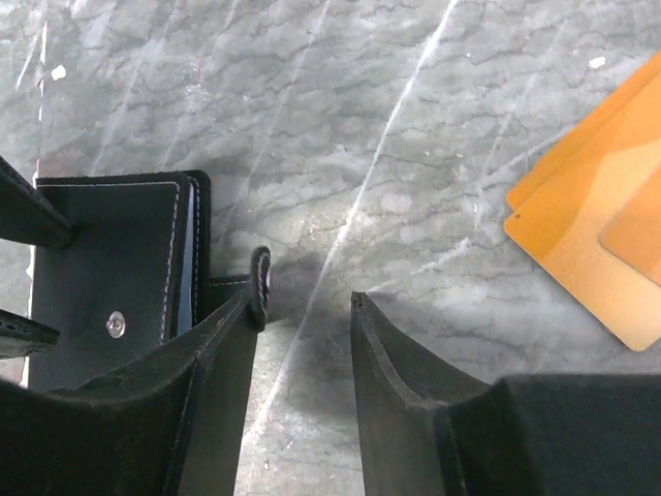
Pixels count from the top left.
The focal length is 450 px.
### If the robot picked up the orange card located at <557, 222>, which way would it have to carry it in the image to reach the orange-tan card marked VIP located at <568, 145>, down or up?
up

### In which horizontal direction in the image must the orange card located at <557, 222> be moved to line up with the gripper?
left

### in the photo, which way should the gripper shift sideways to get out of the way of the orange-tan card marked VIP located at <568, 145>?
left

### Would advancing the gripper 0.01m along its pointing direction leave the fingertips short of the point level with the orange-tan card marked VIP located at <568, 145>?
yes

